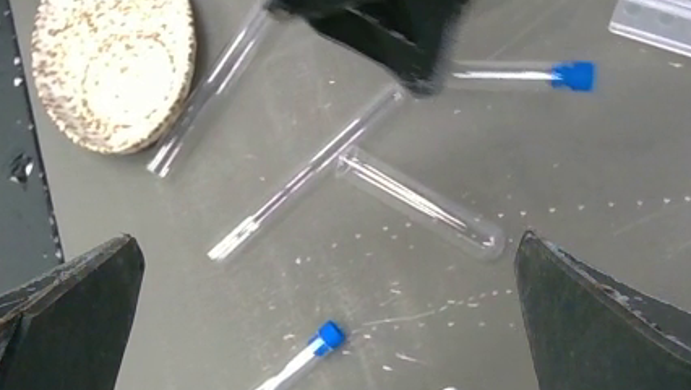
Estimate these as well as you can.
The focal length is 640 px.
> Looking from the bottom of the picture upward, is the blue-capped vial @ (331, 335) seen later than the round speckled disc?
no
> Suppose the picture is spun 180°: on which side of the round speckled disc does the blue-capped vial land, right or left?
left
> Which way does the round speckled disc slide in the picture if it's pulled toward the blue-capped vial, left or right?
right
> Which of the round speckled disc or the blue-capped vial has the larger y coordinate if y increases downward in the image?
the blue-capped vial
